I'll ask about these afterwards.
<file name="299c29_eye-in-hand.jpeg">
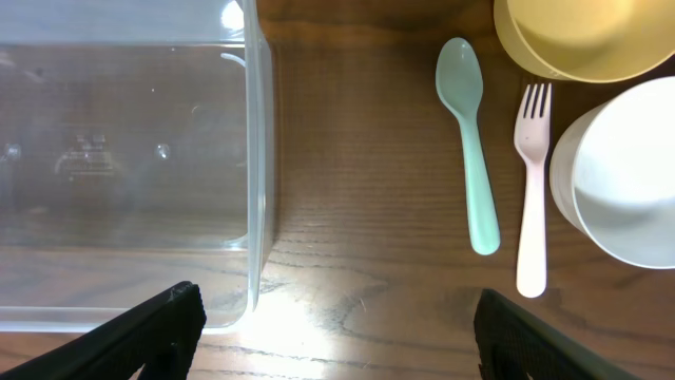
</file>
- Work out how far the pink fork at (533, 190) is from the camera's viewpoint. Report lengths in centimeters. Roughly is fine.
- 26cm
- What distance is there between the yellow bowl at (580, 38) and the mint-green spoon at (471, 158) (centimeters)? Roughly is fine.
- 12cm
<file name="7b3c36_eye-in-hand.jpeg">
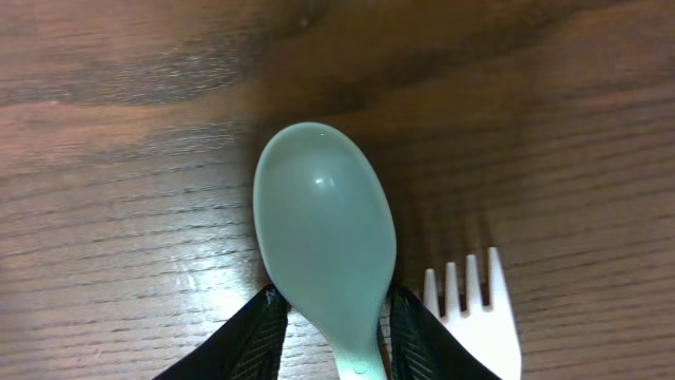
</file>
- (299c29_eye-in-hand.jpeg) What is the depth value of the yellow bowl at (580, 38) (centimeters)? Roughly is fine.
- 25cm
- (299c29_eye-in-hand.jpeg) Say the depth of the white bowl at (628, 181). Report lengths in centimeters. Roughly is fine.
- 25cm
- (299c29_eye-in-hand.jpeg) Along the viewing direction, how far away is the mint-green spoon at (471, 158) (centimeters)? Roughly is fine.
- 26cm
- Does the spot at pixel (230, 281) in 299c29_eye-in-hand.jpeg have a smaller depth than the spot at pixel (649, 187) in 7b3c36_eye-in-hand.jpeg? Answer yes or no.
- No
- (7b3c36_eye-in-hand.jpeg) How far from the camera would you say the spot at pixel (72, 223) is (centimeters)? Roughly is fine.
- 9cm
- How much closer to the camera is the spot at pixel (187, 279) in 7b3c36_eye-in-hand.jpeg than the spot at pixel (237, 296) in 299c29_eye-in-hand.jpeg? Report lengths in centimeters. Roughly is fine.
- 18cm
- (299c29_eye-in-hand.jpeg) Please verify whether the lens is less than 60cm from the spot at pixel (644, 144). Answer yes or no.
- Yes
